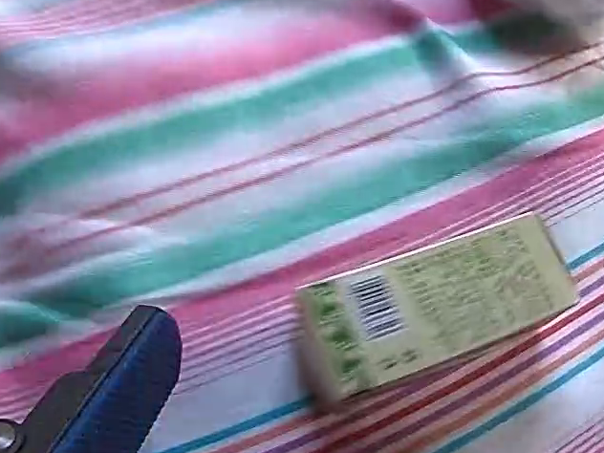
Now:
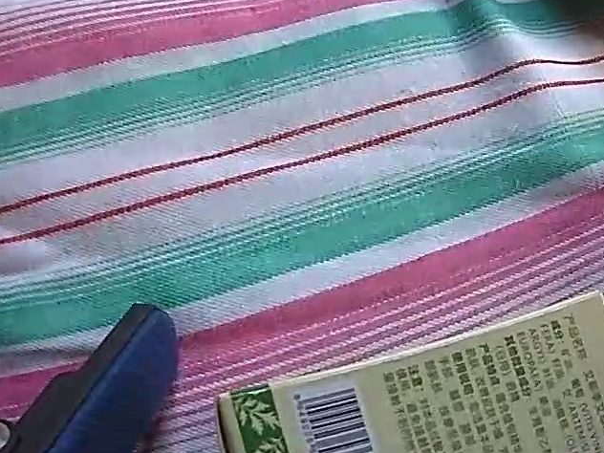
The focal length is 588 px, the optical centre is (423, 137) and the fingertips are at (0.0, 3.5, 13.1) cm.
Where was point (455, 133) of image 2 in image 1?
[427, 129]
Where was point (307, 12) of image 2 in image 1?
[316, 53]
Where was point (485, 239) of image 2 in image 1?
[455, 198]
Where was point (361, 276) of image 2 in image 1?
[373, 229]
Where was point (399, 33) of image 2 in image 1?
[382, 63]
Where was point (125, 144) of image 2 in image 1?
[198, 154]
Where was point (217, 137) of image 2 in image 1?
[263, 143]
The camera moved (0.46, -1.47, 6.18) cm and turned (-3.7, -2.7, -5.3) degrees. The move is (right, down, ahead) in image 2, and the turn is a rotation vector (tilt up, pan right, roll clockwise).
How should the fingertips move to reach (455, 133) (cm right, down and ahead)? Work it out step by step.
In image 1: (427, 129)
Lens distortion: small
Corrected for the turn = (427, 129) rotated by (3.7, 2.7, 5.3) degrees = (457, 93)
Parallax in y = 93 - 133 = -40 px
Pixels from centre = 93 - 137 = -44 px
Depth = (focal length * move down - pixels from centre * move ahead) / parallax = (588 * (-1.47) - (-44) * 6.18) / (-40) = (-864.36 - (-271.92)) / (-40) = -592.44 / (-40) = 14.8 cm
Right of the camera = (x - centre x) * depth / focal length = (455 - 423) * 14.8 / 588 = 0.8 cm
Down from the camera = (y - centre y) * depth / focal length = (133 - 137) * 14.8 / 588 = -0.1 cm
From the fingertips = (right, down, depth) - fingertips = (0.8, -0.1, 14.8) - (0.0, 3.5, 13.1) = (0.8, -3.6, 1.7) cm
If I closed now, would that point be between the fingertips? no
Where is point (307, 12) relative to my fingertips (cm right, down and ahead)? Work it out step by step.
In image 1: (316, 53)
Lens distortion: small
Corrected for the turn = (316, 53) rotated by (3.7, 2.7, 5.3) degrees = (353, 6)
Parallax in x = 353 - 307 = 46 px
Pixels from centre = 353 - 423 = -70 px
Depth = (focal length * move right - pixels from centre * move ahead) / parallax = (588 * 0.46 - (-70) * 6.18) / 46 = (270.48 - (-432.6)) / 46 = 703.08 / 46 = 15.3 cm
Right of the camera = (x - centre x) * depth / focal length = (307 - 423) * 15.3 / 588 = -3.0 cm
Down from the camera = (y - centre y) * depth / focal length = (12 - 137) * 15.3 / 588 = -3.3 cm
From the fingertips = (right, down, depth) - fingertips = (-3.0, -3.3, 15.3) - (0.0, 3.5, 13.1) = (-3.0, -6.8, 2.2) cm
If I closed now, would that point be between the fingertips? no
